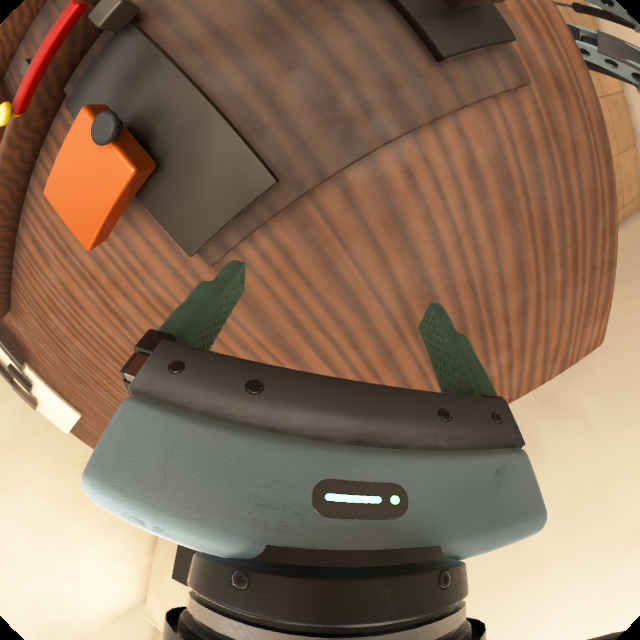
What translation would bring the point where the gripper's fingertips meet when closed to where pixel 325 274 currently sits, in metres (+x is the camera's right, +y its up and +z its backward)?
(-0.005, 0.027, -0.085)

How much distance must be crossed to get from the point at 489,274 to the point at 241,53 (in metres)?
0.295

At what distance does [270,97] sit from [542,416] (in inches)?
42.04

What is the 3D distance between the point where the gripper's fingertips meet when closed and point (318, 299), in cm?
10.3

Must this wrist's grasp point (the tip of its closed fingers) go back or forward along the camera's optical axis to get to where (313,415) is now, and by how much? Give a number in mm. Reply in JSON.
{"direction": "back", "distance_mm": 95}

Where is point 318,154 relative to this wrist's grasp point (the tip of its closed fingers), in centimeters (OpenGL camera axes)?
(-1.2, 10.5, -1.2)

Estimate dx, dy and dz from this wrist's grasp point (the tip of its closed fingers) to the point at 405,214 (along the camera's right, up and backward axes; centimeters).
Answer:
(6.1, 7.4, -4.8)

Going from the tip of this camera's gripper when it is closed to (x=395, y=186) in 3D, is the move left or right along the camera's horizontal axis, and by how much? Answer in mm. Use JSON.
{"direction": "right", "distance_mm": 50}

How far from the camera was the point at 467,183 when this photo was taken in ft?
0.584

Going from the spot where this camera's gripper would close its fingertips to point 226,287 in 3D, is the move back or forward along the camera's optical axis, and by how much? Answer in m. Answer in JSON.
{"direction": "back", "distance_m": 0.035}

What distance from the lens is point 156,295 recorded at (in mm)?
252

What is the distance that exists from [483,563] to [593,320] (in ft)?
2.457

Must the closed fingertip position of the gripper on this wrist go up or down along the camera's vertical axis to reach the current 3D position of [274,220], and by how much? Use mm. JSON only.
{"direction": "up", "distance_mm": 69}

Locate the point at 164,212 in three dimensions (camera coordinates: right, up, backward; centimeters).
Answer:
(-12.7, 8.8, -17.6)

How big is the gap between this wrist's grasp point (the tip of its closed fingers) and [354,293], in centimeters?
10.0

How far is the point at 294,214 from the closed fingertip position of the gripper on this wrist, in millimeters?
95

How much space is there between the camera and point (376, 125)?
0.486 ft

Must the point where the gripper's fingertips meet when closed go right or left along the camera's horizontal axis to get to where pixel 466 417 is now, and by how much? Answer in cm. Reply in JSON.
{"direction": "right", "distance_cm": 3.1}

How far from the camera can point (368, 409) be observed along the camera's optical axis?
6.0cm

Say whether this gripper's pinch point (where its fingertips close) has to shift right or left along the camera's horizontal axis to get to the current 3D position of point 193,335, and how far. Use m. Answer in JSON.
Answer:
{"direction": "left", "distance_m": 0.057}
